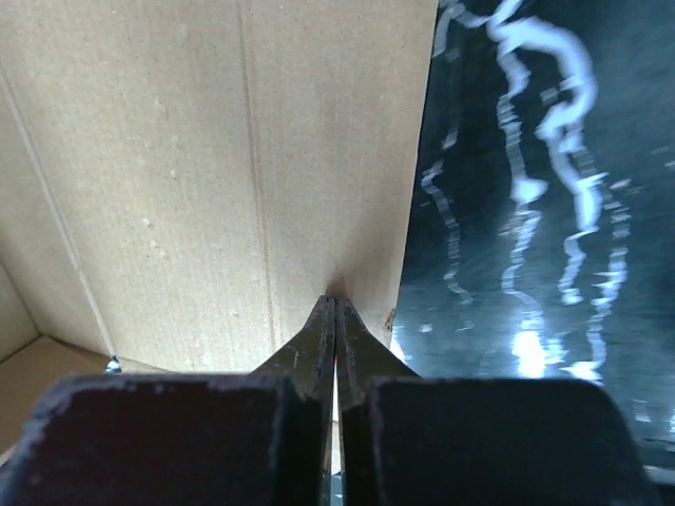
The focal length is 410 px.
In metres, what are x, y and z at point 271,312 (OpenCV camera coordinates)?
(-0.028, 0.022, 0.162)

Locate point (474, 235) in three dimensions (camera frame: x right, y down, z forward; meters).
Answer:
(0.039, -0.007, 0.123)

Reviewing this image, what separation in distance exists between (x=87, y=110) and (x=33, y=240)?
8.2 cm

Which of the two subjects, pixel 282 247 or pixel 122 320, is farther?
pixel 122 320

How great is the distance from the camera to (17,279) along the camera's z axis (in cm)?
20.4

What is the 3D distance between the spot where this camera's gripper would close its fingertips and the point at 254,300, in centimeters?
3.5

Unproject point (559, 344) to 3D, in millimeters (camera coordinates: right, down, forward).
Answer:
(71, 28, 134)

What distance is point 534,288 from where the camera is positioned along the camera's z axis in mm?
126

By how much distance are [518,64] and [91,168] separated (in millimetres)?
145

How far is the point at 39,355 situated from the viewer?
21.6 centimetres

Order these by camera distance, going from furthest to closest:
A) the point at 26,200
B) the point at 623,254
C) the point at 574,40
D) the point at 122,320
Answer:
1. the point at 122,320
2. the point at 26,200
3. the point at 623,254
4. the point at 574,40

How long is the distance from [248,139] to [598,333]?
12.4 cm

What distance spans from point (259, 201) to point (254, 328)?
0.06 metres

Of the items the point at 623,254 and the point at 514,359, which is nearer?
the point at 623,254

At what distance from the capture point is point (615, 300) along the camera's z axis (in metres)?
0.12

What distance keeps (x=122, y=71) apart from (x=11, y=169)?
7.8 centimetres

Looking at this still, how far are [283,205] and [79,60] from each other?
3.09 inches

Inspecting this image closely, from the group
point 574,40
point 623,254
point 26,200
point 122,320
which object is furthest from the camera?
point 122,320

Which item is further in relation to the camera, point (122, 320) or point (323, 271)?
point (122, 320)

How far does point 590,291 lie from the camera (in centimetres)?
12.1

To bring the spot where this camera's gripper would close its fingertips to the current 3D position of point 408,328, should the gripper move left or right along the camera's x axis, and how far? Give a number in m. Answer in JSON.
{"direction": "right", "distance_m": 0.026}

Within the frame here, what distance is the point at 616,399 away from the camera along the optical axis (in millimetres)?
139

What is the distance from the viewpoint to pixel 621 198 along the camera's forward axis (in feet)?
0.35

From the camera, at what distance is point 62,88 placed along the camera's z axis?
0.14 m

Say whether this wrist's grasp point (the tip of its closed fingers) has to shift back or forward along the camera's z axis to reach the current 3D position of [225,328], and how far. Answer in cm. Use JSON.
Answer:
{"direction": "forward", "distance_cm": 2.7}

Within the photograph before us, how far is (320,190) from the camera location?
5.01 inches

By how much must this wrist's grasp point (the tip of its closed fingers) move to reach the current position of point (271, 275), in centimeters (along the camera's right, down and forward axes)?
(-2.4, -1.3, 0.2)
